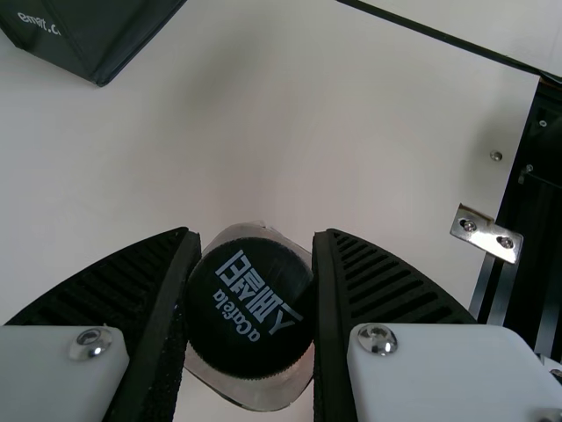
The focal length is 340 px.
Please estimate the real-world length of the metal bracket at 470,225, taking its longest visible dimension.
Approximately 2.8 inches
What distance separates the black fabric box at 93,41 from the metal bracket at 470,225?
Approximately 17.7 inches
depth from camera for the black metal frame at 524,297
Approximately 13.0 inches
